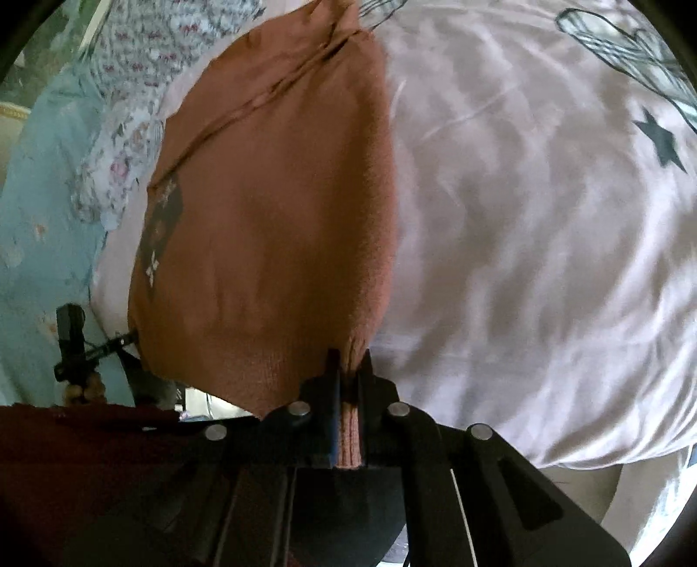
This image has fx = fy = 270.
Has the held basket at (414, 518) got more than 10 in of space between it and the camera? not found
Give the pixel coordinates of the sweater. (270, 227)
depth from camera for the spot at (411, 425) ~2.8 in
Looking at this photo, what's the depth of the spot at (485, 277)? ~4.0 in
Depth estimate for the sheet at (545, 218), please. ~3.5 in
